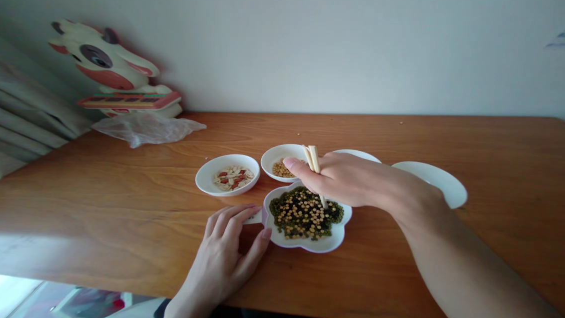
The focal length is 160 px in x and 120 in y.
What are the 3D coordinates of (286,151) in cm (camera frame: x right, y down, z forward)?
(0.9, -2.1, 33.0)

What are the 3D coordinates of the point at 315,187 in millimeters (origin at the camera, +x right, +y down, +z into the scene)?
(34, 39, 159)

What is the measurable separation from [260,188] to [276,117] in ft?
1.161

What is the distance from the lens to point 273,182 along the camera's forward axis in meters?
0.357

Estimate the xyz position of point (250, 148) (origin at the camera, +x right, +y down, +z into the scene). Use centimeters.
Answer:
(-8.7, -3.8, 43.0)

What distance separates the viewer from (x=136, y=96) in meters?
0.506

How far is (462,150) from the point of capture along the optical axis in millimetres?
356

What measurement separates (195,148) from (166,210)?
0.219m

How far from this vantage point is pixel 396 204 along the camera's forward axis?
0.419 ft

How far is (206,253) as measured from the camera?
20.6 centimetres

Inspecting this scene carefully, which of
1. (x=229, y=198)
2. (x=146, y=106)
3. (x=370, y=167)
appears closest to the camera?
(x=370, y=167)

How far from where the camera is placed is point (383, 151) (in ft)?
1.269

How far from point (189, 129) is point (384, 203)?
53.9cm

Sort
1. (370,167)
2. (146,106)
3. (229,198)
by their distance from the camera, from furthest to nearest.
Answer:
1. (146,106)
2. (229,198)
3. (370,167)

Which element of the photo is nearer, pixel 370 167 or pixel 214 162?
pixel 370 167

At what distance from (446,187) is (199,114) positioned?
2.389 feet

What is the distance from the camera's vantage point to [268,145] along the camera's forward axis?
436 millimetres

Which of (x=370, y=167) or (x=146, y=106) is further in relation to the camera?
(x=146, y=106)

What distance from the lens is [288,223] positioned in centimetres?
26.5

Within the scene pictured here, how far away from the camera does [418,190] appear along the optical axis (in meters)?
0.125

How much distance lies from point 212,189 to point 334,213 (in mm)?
238

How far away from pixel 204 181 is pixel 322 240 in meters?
0.250
